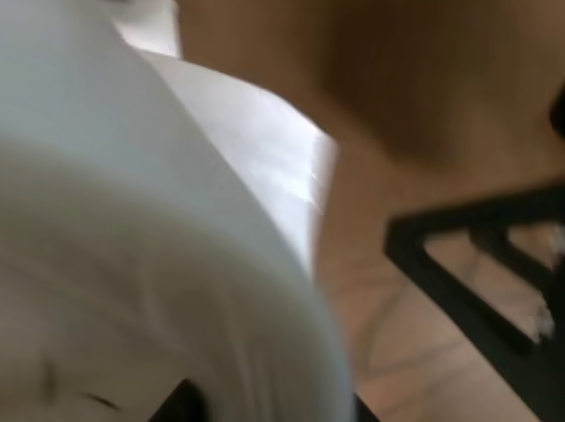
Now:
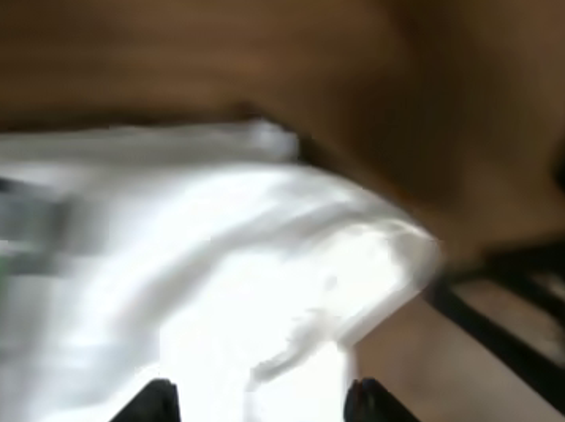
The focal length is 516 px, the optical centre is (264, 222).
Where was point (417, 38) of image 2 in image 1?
out of view
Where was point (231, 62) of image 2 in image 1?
out of view
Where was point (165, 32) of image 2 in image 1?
out of view
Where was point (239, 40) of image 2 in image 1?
out of view
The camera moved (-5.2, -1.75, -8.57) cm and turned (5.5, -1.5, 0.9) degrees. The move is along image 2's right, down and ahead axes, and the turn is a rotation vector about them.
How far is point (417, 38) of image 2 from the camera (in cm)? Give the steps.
In image 1: out of view, so can't triangulate
Estimated depth: about 36.0 cm
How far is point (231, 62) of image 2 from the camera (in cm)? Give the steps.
In image 1: out of view, so can't triangulate
Estimated depth: about 28.3 cm
